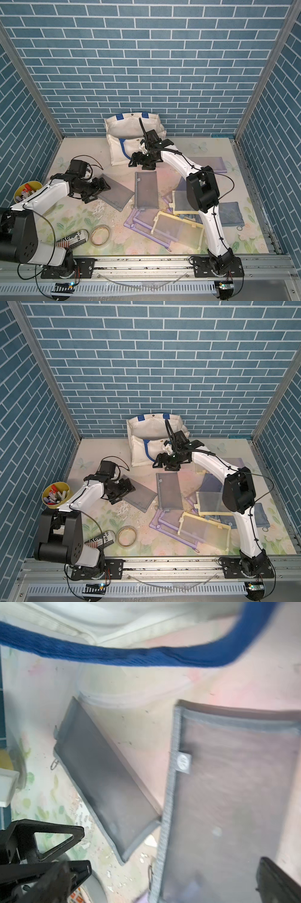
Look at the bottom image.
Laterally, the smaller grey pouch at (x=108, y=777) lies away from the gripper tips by 8 cm to the left.
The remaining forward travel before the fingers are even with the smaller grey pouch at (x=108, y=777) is 20 cm.
